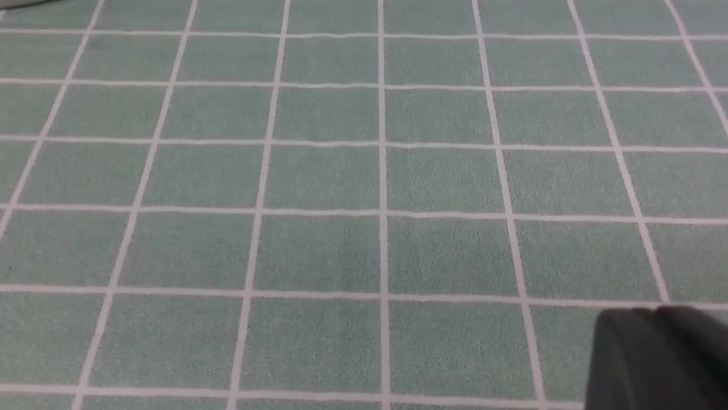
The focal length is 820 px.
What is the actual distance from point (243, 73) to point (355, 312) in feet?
0.479

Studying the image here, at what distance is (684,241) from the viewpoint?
310 millimetres

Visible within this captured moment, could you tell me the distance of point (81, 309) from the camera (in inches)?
11.11

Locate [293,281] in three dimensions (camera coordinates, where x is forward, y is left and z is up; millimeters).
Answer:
(293, 25, -27)

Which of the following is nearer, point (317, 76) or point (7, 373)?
point (7, 373)

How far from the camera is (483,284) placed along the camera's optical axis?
0.964 ft

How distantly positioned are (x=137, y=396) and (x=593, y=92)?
23.4 cm

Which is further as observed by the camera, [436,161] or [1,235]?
[436,161]

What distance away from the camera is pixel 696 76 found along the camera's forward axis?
1.249ft

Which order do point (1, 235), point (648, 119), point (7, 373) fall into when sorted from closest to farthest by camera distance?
1. point (7, 373)
2. point (1, 235)
3. point (648, 119)

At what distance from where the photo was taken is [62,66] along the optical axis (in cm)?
38.0

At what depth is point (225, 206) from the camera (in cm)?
31.8

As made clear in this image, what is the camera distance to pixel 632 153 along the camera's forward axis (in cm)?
34.3

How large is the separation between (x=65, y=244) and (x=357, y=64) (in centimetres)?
15.8

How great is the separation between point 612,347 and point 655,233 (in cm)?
22.6

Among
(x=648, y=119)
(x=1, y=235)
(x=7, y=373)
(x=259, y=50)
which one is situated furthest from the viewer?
(x=259, y=50)

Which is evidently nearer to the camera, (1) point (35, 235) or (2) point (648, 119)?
(1) point (35, 235)

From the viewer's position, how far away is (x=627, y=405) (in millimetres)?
92

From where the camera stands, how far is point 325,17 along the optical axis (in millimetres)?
412

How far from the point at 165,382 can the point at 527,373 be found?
0.115 m

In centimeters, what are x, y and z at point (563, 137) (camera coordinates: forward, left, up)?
(35.0, -8.4, 2.9)

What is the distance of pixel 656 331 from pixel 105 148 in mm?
280

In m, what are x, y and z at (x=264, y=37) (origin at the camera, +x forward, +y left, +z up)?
(0.398, 0.049, 0.082)
